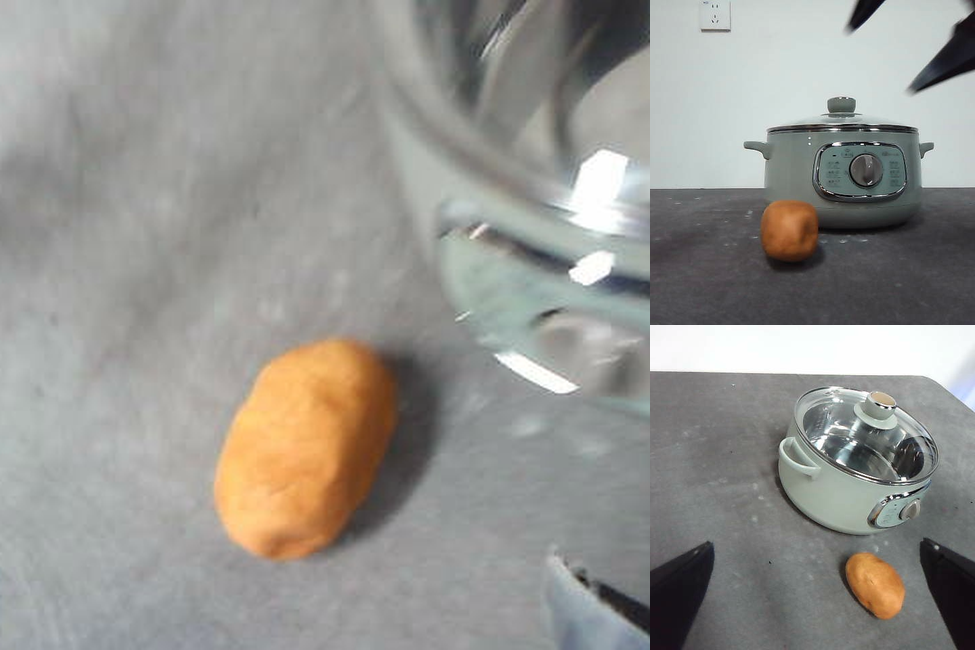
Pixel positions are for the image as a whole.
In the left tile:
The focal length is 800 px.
Query: Which one is the hand closer to, the pot at pixel (626, 356) or the potato at pixel (307, 445)?
a: the potato b: the pot
Result: b
